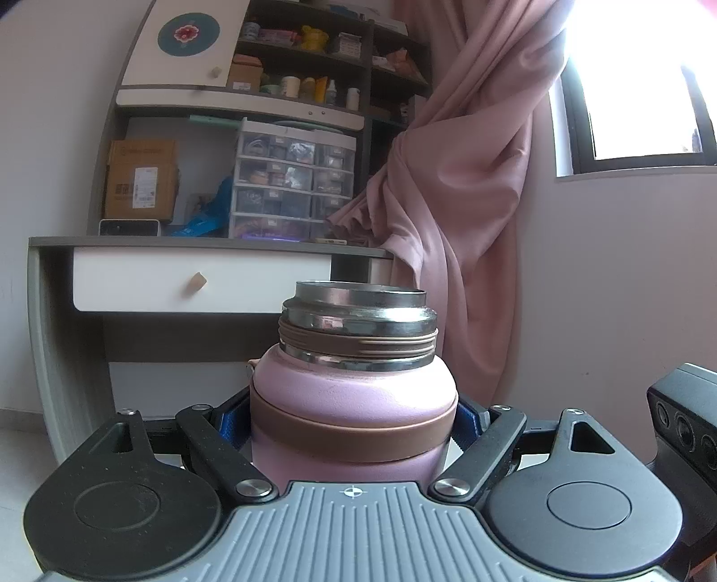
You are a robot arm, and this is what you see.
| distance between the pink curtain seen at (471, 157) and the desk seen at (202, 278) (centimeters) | 75 |
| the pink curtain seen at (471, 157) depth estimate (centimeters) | 83 |
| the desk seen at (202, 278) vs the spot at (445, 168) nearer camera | desk seen at (202, 278) |
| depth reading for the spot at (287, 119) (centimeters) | 99 |
